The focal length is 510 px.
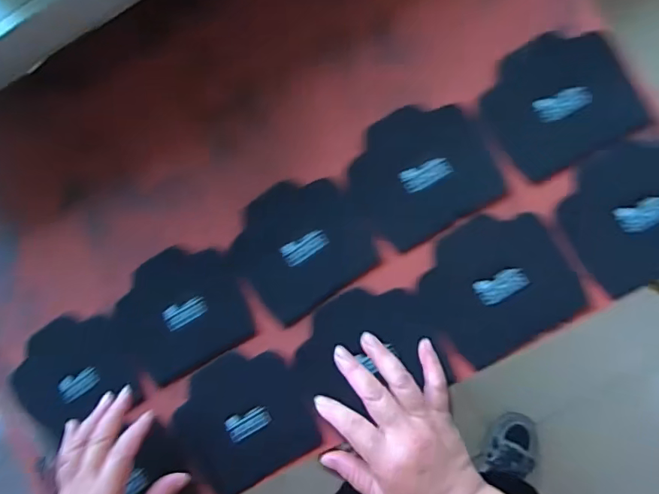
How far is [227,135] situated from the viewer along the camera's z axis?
0.525m

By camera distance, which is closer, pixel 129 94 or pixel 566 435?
pixel 129 94

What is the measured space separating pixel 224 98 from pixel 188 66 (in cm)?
5.6

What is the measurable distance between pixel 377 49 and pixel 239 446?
1.346 ft

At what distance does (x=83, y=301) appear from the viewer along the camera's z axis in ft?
1.747

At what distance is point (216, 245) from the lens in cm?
51.7

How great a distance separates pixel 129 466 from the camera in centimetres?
42.2

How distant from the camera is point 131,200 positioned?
533 mm

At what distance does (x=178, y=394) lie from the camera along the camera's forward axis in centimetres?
50.4

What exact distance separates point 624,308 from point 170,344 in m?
1.164

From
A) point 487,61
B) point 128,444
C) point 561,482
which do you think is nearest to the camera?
point 128,444

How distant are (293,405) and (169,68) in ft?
1.217

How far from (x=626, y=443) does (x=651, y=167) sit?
1.091m

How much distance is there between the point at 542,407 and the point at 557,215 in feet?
3.390

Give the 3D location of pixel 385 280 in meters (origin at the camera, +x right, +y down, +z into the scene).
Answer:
(0.053, 0.031, 0.485)

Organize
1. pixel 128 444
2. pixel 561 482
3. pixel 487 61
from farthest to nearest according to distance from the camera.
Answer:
pixel 561 482, pixel 487 61, pixel 128 444

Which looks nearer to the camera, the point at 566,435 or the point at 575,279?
the point at 575,279

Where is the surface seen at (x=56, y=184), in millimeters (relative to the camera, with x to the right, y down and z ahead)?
(-307, -71, 560)

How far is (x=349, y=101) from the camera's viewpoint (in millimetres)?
506

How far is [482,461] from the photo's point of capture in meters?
1.219

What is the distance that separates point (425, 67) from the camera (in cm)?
50.1

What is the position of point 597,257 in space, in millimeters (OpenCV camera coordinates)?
(237, 10, 467)
